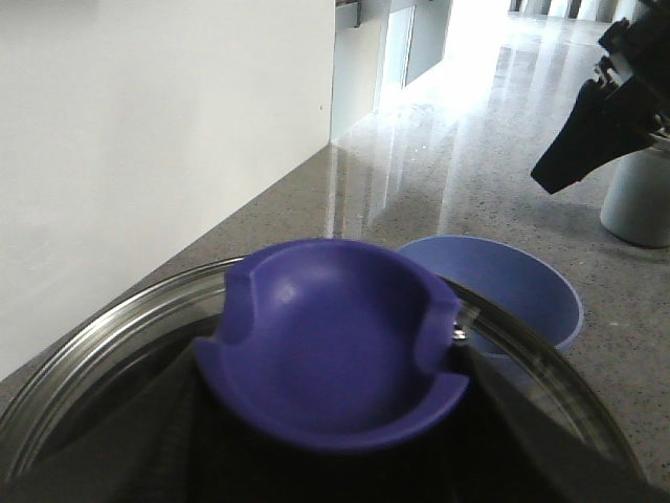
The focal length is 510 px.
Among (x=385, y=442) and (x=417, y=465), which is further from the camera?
(x=417, y=465)

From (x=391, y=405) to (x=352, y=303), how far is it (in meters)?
0.029

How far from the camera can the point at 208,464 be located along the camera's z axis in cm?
11.3

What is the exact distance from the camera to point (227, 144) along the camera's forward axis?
1.815 ft

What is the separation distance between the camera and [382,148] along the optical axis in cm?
79.4

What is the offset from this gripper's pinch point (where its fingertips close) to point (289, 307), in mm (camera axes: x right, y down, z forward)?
(-11, -14, 10)

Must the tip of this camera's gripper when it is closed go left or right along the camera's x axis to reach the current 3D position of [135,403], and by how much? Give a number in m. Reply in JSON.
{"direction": "left", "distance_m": 0.033}

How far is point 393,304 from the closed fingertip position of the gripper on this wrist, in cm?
2.4

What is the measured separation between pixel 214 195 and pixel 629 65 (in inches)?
15.63

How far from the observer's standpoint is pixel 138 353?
0.594 feet

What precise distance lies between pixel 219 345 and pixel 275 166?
570 millimetres

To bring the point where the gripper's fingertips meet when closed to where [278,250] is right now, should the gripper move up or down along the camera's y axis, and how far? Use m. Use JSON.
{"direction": "up", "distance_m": 0.028}

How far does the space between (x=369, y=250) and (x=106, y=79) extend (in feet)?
1.079

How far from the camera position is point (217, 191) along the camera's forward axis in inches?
21.96

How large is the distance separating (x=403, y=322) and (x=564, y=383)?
72 millimetres

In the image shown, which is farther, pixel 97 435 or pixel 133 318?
pixel 133 318

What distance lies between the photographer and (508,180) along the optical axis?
28.59 inches

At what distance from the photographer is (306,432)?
94 mm

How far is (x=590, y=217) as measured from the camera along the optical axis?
0.653 meters

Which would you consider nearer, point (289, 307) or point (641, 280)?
point (289, 307)

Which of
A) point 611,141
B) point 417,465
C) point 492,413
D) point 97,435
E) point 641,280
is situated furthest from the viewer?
point 641,280

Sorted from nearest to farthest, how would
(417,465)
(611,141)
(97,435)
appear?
1. (97,435)
2. (417,465)
3. (611,141)

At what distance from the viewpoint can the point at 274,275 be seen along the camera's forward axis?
0.420 ft

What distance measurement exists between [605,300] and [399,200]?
256 millimetres

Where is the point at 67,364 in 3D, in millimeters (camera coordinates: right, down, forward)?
(-86, 43, 167)

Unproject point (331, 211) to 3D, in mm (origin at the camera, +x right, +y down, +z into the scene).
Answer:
(-5, -23, 613)

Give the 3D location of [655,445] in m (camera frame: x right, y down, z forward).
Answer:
(0.225, 0.151, 0.365)
